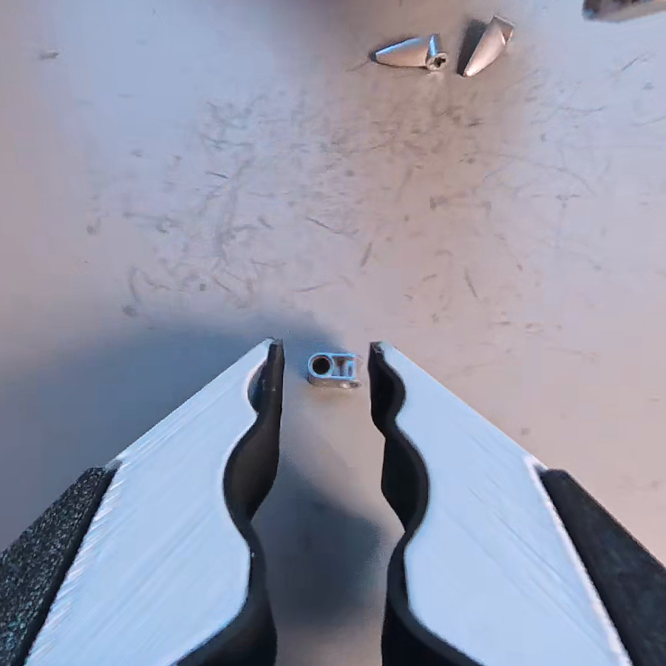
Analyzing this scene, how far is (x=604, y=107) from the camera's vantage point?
0.204m

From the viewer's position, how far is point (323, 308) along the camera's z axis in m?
0.176

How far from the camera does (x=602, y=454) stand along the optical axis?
15.9 cm

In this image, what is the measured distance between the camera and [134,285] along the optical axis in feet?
0.590

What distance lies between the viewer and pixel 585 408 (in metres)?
0.164

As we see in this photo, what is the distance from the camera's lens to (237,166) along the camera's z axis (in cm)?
19.6

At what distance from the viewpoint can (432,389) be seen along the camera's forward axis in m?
0.116

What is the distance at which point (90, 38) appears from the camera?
21.6 cm

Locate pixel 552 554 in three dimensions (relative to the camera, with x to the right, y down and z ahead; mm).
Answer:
(30, 31, 77)

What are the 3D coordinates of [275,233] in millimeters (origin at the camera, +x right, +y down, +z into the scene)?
(-18, -28, 186)

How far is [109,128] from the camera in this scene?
0.663 ft

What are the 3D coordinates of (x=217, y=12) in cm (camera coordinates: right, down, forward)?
(-3.9, -10.6, 22.0)
